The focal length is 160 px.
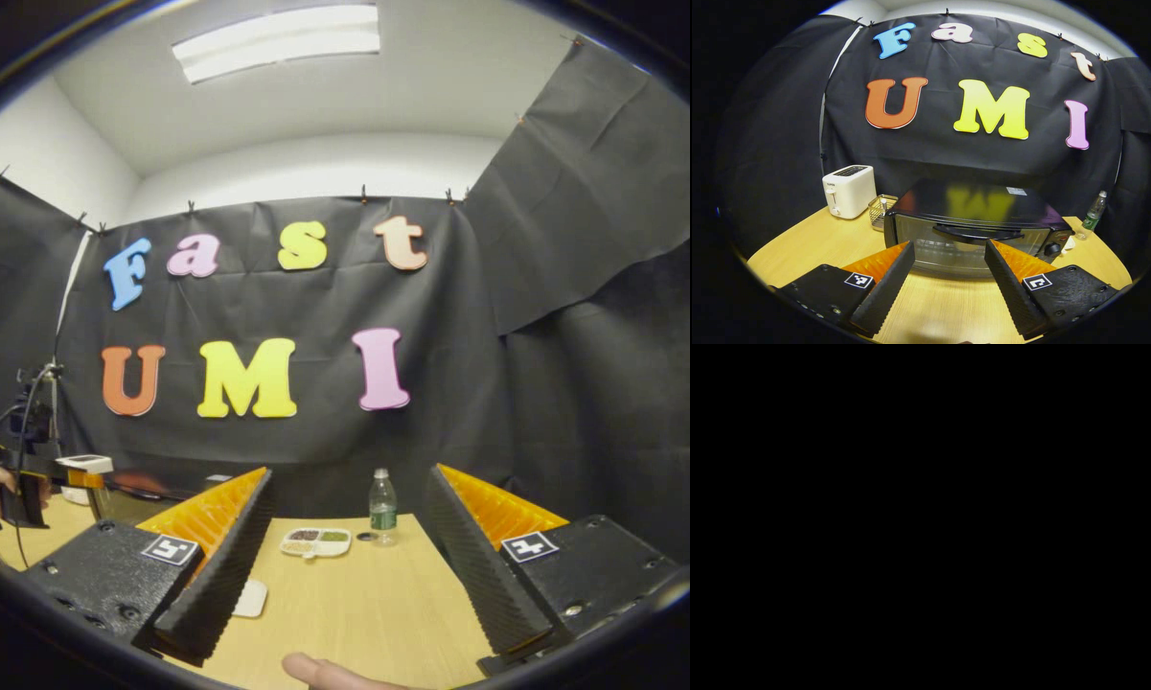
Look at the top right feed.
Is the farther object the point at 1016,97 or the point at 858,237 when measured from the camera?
the point at 1016,97

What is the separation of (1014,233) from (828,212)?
0.574m

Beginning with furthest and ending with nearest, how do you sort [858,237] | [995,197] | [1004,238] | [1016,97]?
1. [1016,97]
2. [858,237]
3. [995,197]
4. [1004,238]

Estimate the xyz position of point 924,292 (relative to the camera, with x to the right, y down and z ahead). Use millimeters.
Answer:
(-11, 262, 226)

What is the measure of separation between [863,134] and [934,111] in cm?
35.1

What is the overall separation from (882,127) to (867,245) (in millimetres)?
550

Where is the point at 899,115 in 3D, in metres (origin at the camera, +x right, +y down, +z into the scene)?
(-0.107, -0.280, 0.661)

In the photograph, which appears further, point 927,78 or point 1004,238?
point 927,78

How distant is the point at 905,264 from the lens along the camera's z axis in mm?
115

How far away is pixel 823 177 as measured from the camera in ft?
1.426

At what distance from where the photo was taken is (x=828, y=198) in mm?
435

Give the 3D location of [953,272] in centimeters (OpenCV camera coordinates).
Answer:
(4.9, 21.4, 23.9)

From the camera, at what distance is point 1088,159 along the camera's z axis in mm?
451

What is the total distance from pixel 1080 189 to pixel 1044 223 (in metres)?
0.644

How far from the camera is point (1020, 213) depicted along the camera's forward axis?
0.223 metres

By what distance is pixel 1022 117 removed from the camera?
0.545 meters

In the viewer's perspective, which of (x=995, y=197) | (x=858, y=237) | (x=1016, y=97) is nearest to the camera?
(x=995, y=197)

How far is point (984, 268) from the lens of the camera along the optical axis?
22.0 centimetres

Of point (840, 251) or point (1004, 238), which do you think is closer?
point (1004, 238)

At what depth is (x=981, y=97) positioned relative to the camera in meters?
0.572

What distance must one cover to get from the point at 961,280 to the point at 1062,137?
75.2 centimetres

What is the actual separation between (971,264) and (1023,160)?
21.57 inches

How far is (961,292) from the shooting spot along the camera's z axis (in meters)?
0.219
